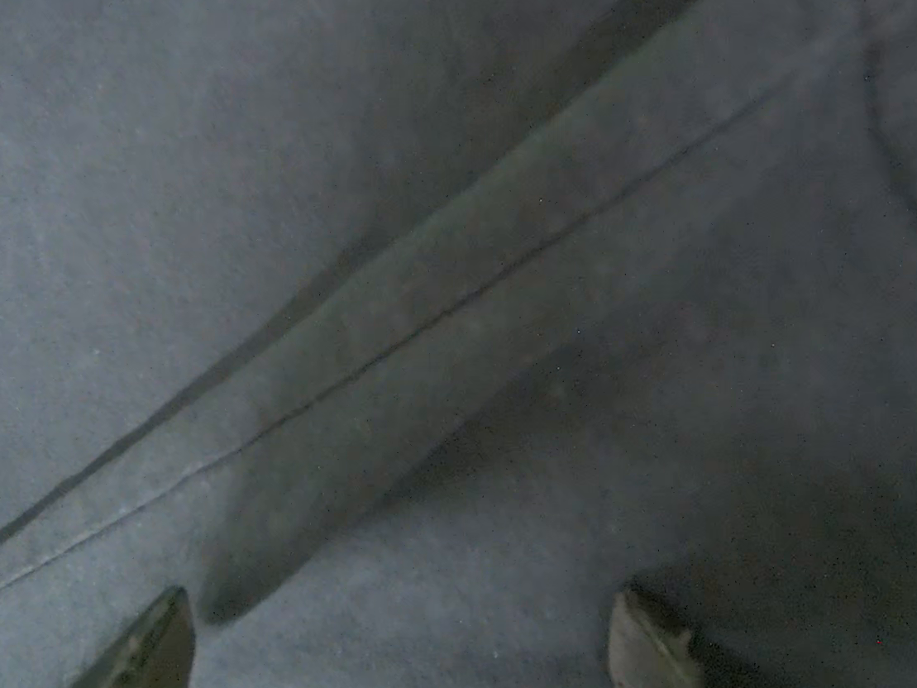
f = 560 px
Project the fingertip-to-cloth at <724, 291> vector onto the approach axis: how long is it?
Around 1.0 centimetres

To center the cloth at <724, 291> on the gripper's axis, what sideways and vertical motion is required?
Right: 4.7 centimetres and up: 5.5 centimetres

